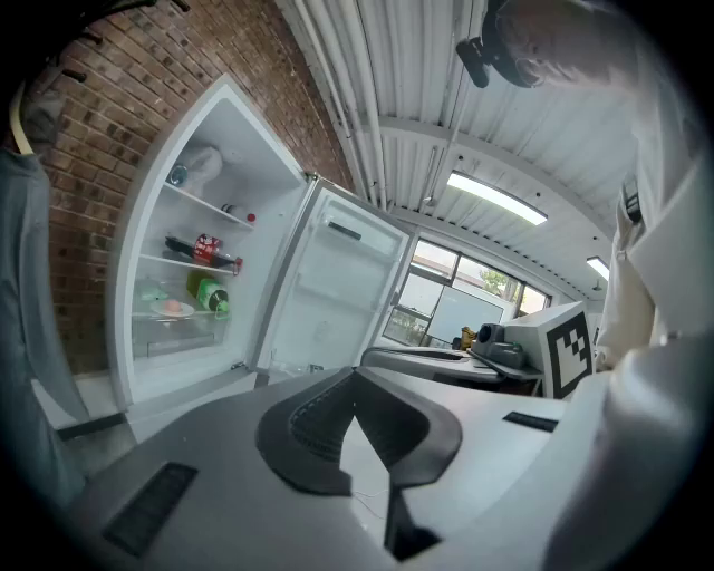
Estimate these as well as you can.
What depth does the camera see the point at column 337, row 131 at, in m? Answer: Somewhere near 1.368 metres.
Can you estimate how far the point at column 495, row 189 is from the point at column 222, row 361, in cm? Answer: That's roughly 241.9 centimetres.
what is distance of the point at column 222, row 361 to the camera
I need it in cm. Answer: 51.7 centimetres, roughly.
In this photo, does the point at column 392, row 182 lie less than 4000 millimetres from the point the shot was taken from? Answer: Yes
